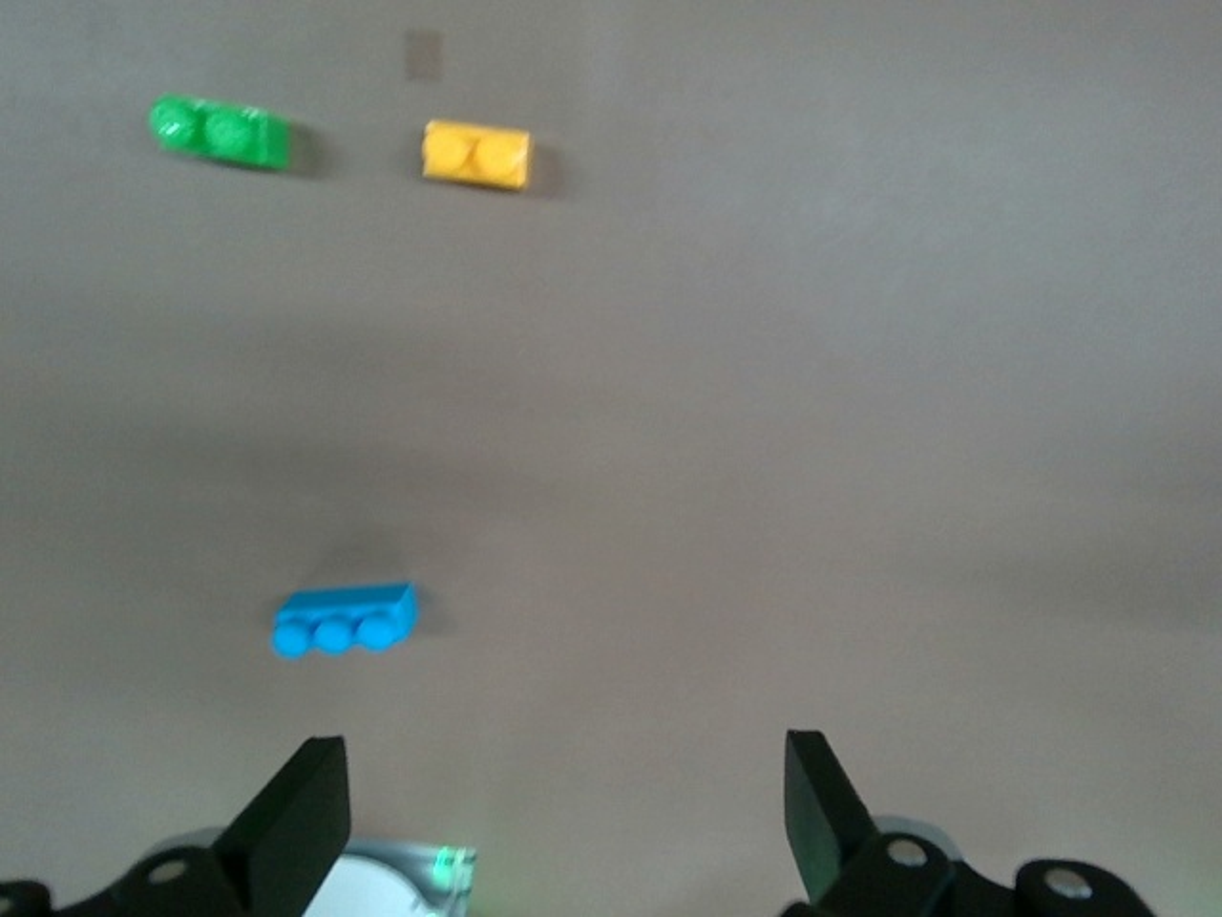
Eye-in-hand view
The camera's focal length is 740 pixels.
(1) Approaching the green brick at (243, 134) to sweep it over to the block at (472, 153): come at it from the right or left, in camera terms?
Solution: left
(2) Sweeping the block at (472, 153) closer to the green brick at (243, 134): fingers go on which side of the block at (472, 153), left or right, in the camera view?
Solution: right
